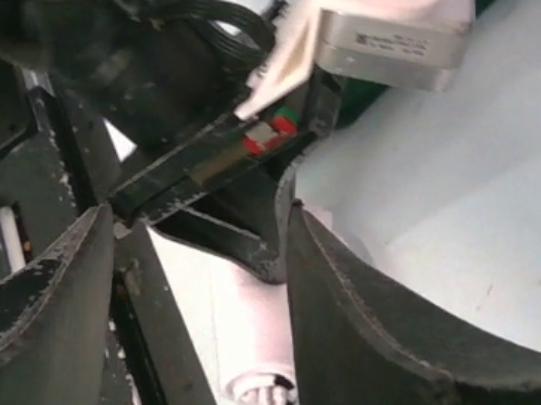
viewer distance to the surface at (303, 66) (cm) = 20
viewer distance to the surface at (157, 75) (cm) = 22
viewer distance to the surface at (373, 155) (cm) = 35
